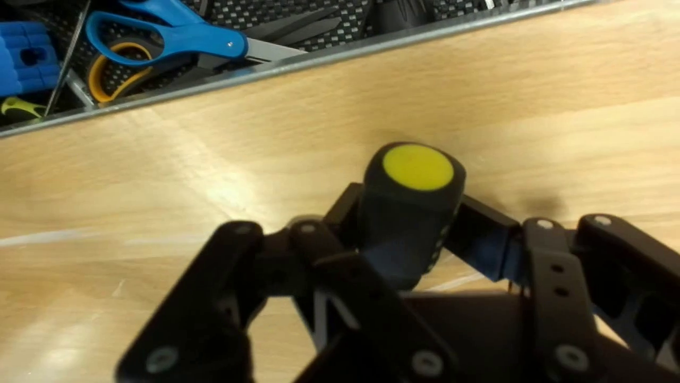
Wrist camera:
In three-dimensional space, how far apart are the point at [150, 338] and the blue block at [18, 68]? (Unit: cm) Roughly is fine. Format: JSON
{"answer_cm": 30}
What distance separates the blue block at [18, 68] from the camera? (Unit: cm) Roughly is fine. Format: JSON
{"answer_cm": 28}
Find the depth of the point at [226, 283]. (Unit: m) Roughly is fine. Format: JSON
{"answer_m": 0.09}
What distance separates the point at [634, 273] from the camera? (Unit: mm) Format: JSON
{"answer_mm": 103}
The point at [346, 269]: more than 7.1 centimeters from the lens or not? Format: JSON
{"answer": true}
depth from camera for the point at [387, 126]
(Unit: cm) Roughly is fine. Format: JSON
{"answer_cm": 15}
